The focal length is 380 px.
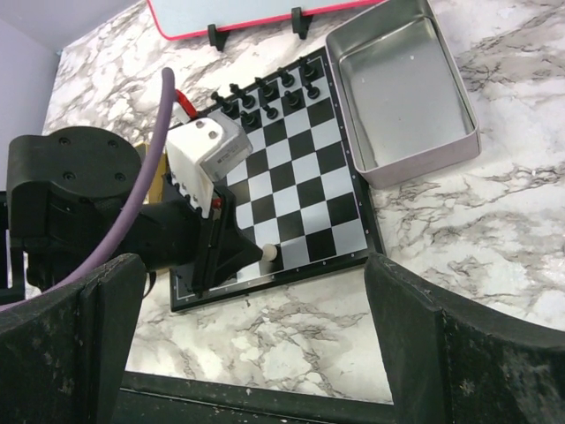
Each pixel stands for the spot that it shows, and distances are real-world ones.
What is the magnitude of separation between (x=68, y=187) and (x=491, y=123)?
373mm

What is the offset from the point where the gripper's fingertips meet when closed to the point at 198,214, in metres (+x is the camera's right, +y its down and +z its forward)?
(-0.054, -0.018, 0.149)

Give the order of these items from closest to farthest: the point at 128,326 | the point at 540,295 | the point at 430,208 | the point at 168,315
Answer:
1. the point at 128,326
2. the point at 540,295
3. the point at 430,208
4. the point at 168,315

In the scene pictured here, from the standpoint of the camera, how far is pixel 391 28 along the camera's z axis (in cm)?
45.4

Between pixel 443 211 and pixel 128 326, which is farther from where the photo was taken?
pixel 443 211

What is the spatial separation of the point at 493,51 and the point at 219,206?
1.063 ft

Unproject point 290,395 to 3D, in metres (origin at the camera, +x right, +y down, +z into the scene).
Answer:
(0.008, 0.191, 0.398)

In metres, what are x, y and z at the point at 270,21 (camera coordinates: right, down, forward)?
(-0.017, -0.267, 0.537)

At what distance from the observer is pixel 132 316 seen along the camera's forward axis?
135 mm

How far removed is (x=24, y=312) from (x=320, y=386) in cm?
35.1

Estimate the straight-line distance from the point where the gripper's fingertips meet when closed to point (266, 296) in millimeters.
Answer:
307

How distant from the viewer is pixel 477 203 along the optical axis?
14.39 inches

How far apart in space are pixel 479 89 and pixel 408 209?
0.463 ft

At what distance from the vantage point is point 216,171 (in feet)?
0.916

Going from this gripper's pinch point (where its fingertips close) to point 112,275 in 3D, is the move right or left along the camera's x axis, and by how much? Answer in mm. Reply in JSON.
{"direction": "left", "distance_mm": 42}

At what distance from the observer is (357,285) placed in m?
0.398

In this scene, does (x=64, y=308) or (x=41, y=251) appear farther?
(x=41, y=251)

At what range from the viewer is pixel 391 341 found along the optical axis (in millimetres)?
119

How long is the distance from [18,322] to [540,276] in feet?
1.210

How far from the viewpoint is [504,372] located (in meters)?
0.063

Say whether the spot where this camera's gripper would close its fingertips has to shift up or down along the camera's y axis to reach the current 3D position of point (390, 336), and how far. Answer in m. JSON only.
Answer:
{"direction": "down", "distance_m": 0.019}

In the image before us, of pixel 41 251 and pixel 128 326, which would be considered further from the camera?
pixel 41 251

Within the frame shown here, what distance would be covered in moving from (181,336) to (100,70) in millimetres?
599

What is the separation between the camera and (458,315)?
84 mm

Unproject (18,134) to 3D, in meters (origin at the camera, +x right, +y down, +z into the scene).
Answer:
(-0.606, -0.177, 0.845)

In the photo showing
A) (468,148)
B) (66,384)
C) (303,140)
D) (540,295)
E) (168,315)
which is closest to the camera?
(66,384)

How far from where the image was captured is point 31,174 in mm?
194
